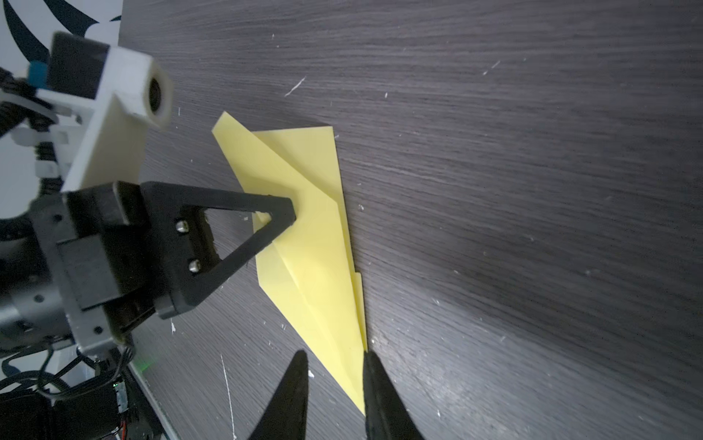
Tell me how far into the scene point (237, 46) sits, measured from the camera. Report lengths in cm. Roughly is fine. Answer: From the lens, point (237, 46) is about 24 centimetres away.
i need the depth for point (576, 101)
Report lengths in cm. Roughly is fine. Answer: The camera is separated from point (576, 101) by 11 centimetres.
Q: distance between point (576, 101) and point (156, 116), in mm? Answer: A string stretched from point (576, 101) to point (156, 116) would measure 235 millimetres.
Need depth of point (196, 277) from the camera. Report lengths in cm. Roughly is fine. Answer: Relative to the camera, point (196, 277) sits at a depth of 14 centimetres.
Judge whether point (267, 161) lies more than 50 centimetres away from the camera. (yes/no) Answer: no
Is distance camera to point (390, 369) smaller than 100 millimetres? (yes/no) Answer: no
